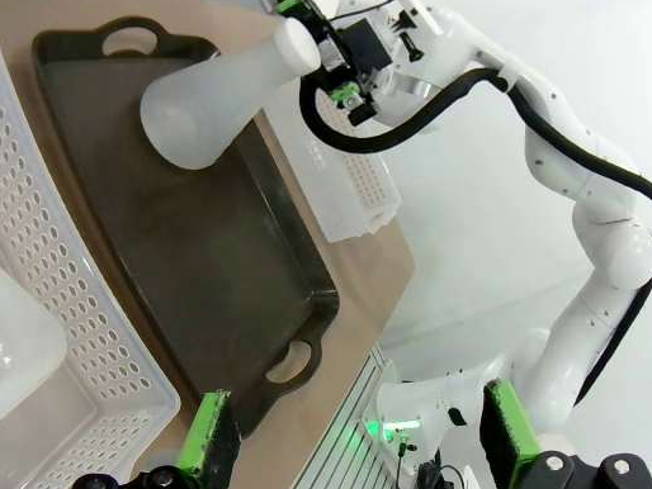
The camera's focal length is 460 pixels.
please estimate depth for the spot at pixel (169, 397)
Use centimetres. Close to 26.3 cm.
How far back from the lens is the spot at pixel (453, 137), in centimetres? 150.4 cm from the camera.
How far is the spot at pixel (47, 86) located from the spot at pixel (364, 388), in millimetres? Around 822 mm, point to point.
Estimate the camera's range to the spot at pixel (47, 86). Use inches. Somewhere near 12.1 in.
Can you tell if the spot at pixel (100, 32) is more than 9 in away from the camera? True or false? True
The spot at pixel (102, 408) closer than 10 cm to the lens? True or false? False
